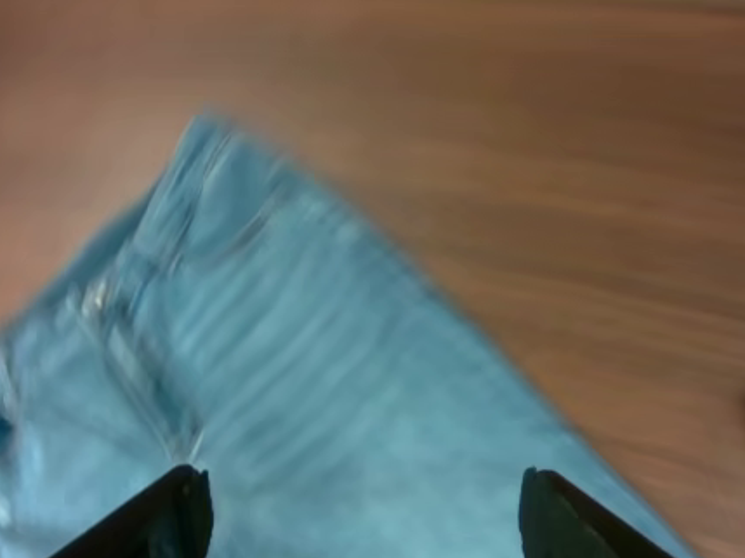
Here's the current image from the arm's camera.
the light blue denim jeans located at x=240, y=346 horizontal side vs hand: left
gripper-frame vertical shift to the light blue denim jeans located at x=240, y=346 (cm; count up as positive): -15
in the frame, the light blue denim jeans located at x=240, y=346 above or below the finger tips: above
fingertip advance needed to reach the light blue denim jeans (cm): 31
